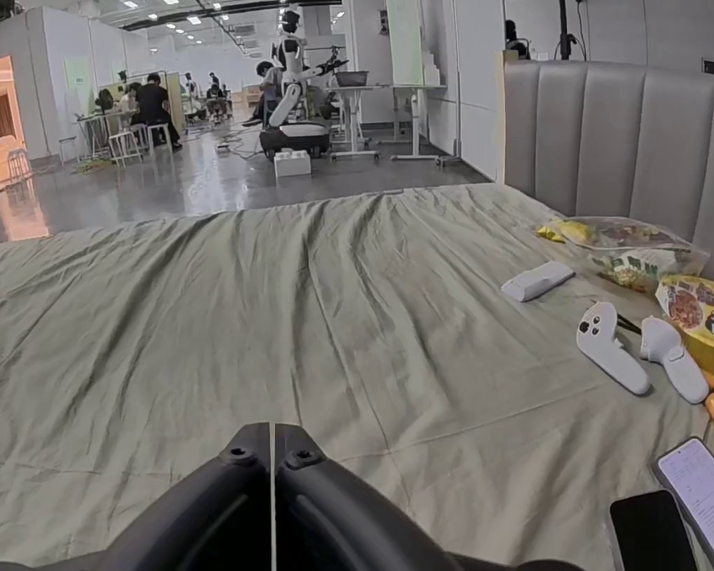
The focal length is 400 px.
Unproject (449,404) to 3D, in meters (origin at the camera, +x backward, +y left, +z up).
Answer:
(-0.403, -0.099, -0.123)

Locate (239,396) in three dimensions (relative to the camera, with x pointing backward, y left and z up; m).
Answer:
(-0.406, 0.122, -0.121)

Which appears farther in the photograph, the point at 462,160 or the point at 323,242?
the point at 462,160

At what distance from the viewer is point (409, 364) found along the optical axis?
18.04 inches

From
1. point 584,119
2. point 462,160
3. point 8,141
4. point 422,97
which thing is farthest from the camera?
point 8,141

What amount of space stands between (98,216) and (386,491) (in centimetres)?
339.4

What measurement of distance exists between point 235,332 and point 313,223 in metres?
0.410

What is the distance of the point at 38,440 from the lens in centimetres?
30.7

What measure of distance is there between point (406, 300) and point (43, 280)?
69.3 cm

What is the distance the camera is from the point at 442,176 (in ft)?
10.525

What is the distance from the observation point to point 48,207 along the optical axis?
3.194m

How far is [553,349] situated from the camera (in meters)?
0.473

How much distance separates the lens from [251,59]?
6023 mm

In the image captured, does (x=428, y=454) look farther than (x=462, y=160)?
No

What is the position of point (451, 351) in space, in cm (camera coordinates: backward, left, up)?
(-47.8, -11.7, -8.0)

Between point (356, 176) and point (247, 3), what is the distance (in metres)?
5.043

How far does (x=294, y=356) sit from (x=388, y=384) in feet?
0.385

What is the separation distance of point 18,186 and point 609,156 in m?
6.570

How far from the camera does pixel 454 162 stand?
11.935ft

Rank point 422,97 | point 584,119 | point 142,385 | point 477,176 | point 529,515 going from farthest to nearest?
point 422,97
point 477,176
point 584,119
point 142,385
point 529,515

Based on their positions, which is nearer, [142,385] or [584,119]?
[142,385]

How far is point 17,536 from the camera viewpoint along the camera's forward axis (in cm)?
21.0

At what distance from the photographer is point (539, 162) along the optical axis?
91.3 centimetres
